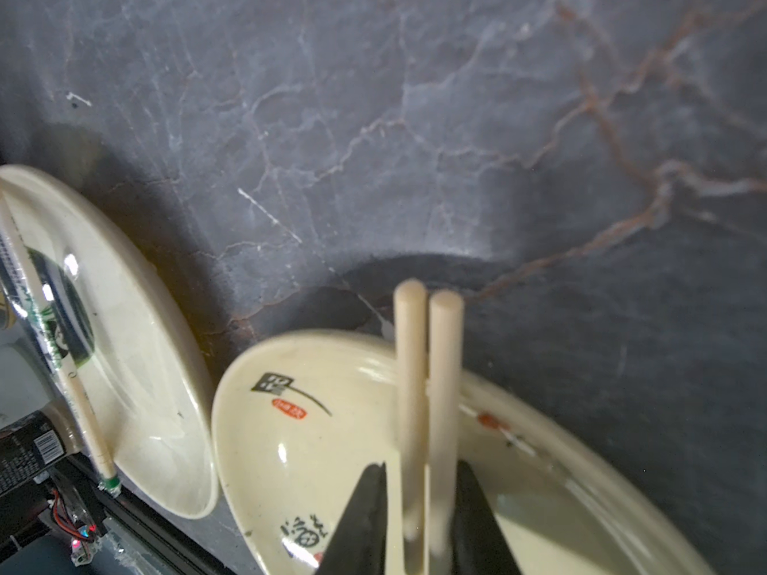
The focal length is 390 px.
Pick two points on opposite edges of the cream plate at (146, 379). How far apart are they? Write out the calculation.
True size ~ 12.8 cm
Opposite edges: (65, 185), (202, 516)
Apparent size = sqrt((202 - 65)**2 + (516 - 185)**2) = 358 px
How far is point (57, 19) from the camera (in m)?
0.119
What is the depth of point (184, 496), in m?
0.173
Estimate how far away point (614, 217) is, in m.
0.062
